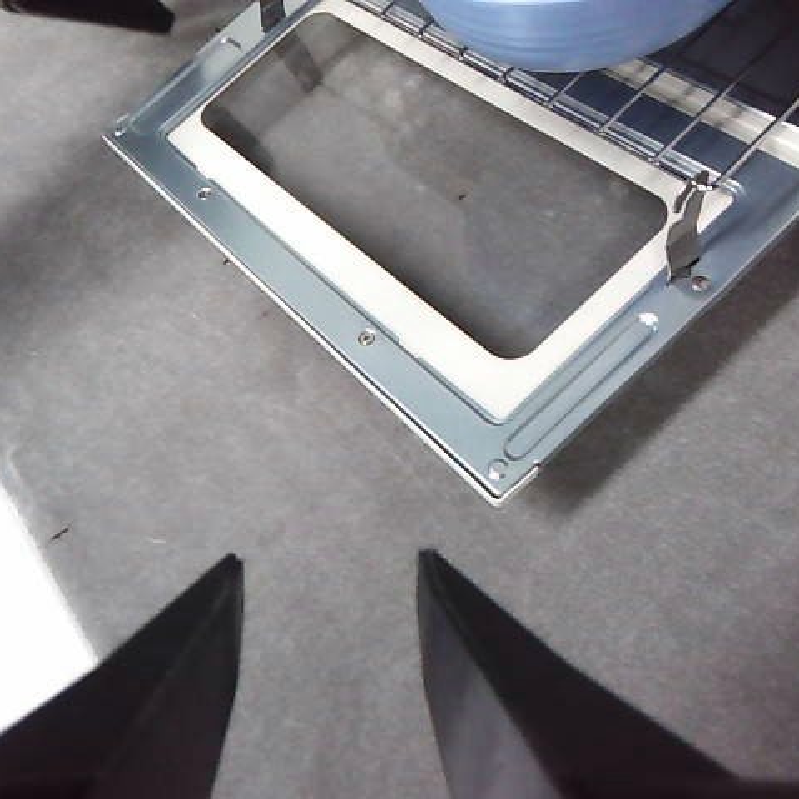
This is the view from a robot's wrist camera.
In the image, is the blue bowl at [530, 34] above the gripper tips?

Yes.

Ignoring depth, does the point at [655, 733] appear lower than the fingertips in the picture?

Yes.

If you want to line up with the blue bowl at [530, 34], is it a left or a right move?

right

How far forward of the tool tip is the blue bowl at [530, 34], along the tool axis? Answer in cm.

15.9 cm in the pointing direction.

